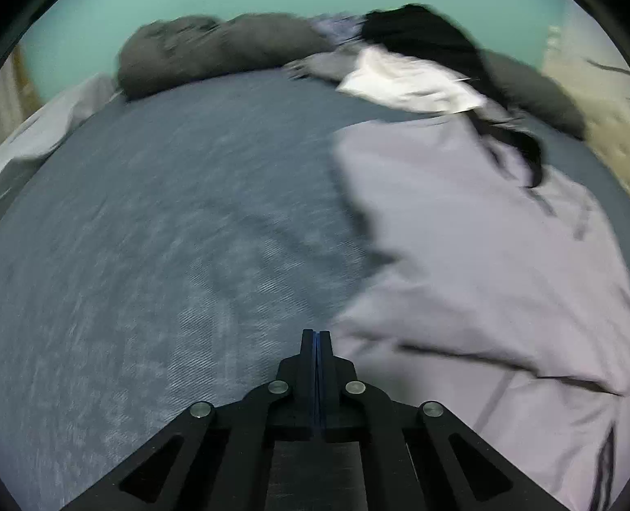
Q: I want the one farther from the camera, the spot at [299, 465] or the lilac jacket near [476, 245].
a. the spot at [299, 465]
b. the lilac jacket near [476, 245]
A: b. the lilac jacket near [476, 245]
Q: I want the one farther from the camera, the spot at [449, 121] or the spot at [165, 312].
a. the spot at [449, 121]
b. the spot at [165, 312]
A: a. the spot at [449, 121]
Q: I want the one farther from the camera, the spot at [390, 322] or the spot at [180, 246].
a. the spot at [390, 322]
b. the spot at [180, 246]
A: b. the spot at [180, 246]
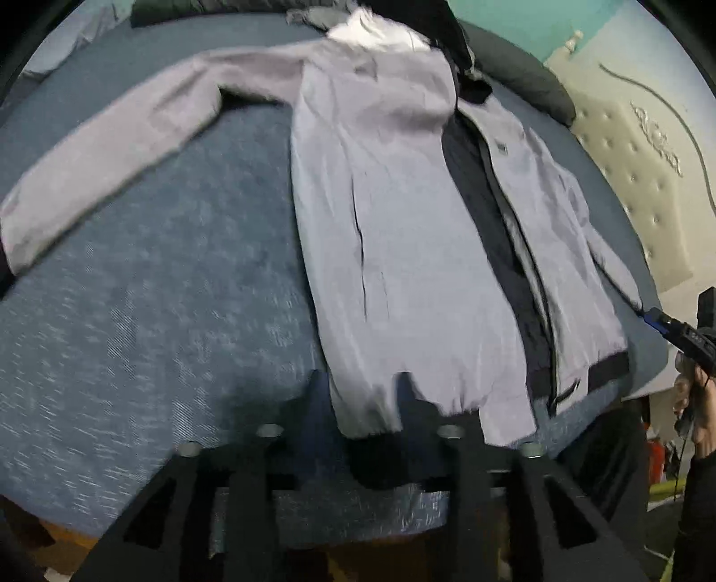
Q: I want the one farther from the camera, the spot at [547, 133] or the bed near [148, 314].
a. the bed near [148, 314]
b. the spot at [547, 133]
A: b. the spot at [547, 133]
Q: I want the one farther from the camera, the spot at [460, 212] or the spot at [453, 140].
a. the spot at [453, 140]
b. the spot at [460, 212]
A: a. the spot at [453, 140]
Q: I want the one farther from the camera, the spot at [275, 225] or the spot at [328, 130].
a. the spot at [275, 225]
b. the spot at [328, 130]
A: b. the spot at [328, 130]
